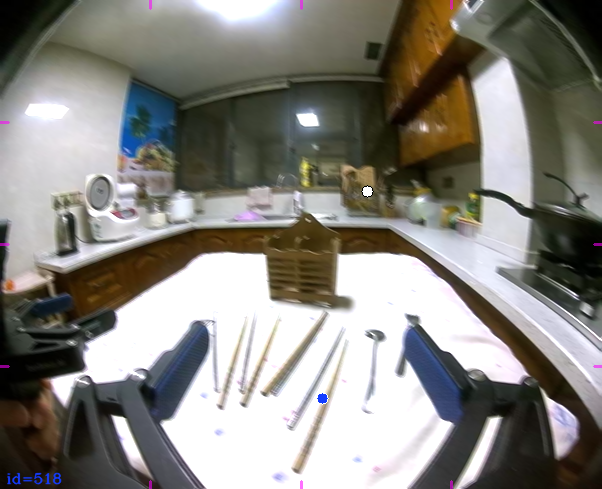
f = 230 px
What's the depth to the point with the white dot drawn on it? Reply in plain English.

175.6 cm or so.

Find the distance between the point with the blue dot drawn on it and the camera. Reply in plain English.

Roughly 23.5 cm from the viewpoint.

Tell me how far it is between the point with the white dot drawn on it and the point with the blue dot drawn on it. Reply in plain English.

Roughly 174.0 cm.

